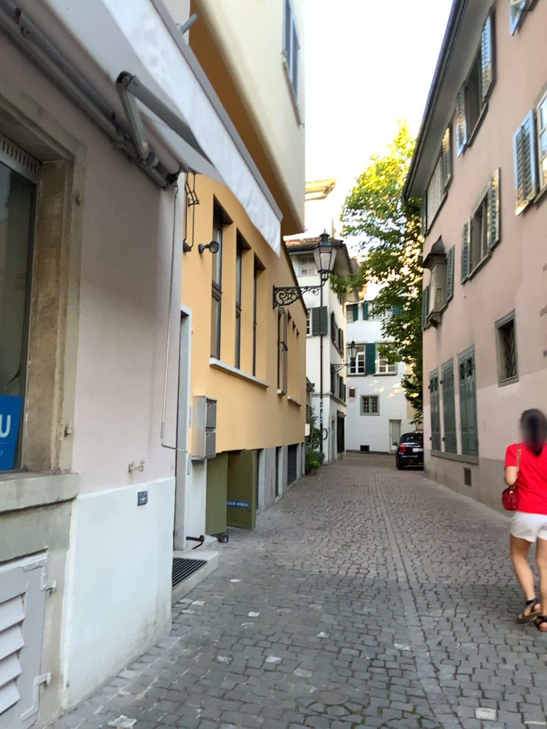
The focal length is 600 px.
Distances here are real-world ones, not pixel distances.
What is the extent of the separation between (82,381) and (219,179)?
3.96 ft

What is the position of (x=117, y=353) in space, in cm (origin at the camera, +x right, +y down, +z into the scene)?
(-86, -2, 334)

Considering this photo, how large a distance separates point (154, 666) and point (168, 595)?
79cm

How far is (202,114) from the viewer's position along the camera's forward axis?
2.27 metres

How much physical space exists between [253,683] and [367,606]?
5.63ft

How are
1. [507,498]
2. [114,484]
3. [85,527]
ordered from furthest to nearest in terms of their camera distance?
1. [507,498]
2. [114,484]
3. [85,527]

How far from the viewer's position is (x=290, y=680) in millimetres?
3320

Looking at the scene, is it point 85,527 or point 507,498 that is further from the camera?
point 507,498

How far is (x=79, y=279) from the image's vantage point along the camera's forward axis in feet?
9.71

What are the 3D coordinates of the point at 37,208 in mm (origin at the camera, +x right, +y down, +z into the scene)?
(-1171, -740, 3006)

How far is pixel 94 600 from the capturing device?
304 centimetres

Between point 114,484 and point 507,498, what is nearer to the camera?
point 114,484

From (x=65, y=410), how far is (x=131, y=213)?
134 centimetres

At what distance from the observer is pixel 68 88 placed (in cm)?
285

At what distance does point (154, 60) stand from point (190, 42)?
0.46 metres

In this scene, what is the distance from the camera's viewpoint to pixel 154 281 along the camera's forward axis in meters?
3.88

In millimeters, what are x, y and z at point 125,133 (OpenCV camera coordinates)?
(-804, -1219, 3305)

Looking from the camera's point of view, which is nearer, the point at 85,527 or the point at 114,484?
the point at 85,527

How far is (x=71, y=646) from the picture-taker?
2818 mm

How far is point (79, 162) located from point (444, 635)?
378cm

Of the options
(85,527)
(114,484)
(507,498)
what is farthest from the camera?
(507,498)

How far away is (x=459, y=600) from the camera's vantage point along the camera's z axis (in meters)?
4.92

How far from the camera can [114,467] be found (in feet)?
10.9
